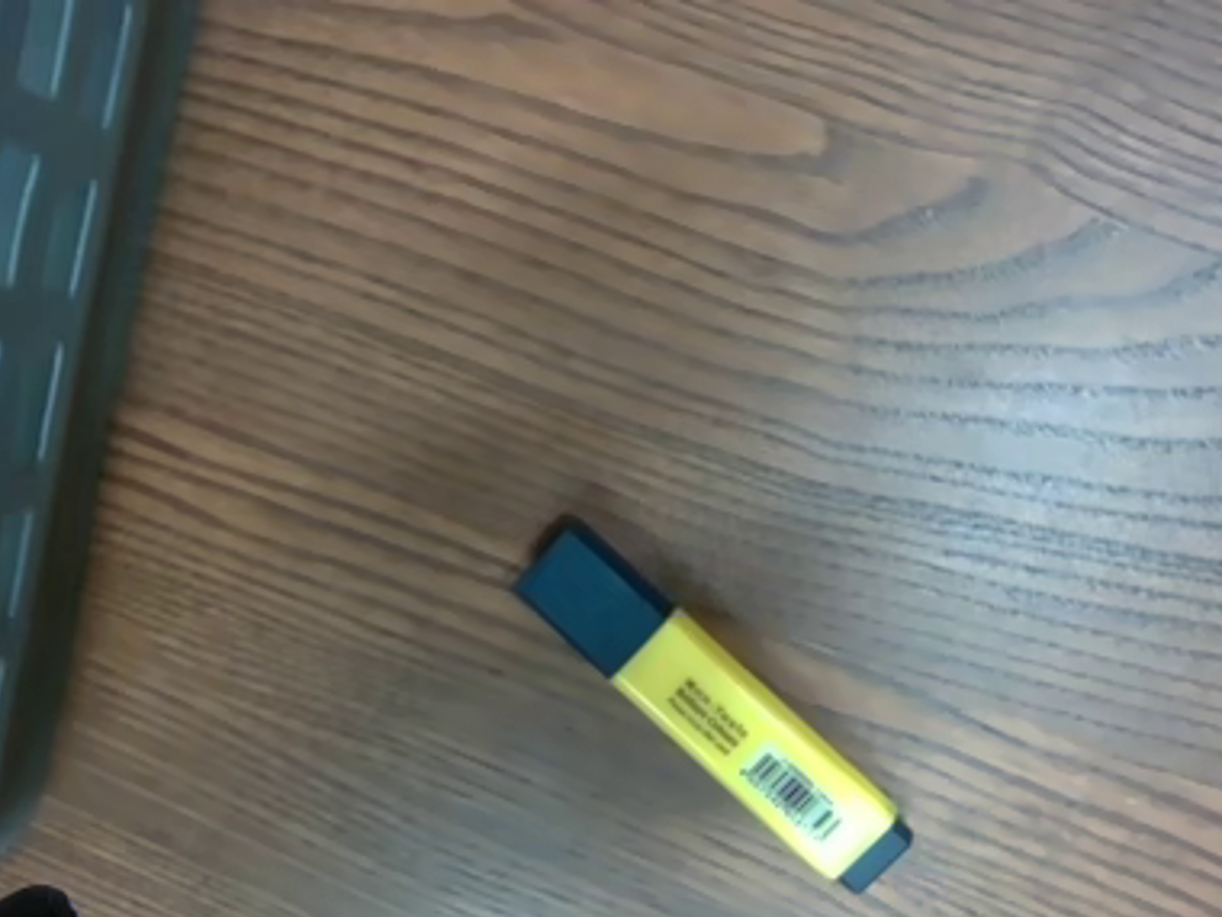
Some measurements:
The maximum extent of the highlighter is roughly 11.5 centimeters.
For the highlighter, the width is 2.4 centimeters.
